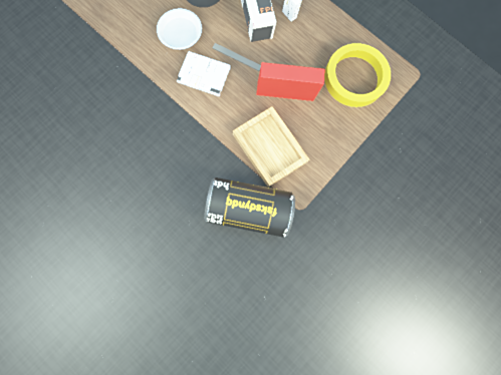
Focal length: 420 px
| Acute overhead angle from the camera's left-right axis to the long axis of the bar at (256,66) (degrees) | 27° |
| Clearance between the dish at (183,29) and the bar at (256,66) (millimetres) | 27 millimetres |
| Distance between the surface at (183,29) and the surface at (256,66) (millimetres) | 139 millimetres |
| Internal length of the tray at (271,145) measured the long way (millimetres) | 84 millimetres |
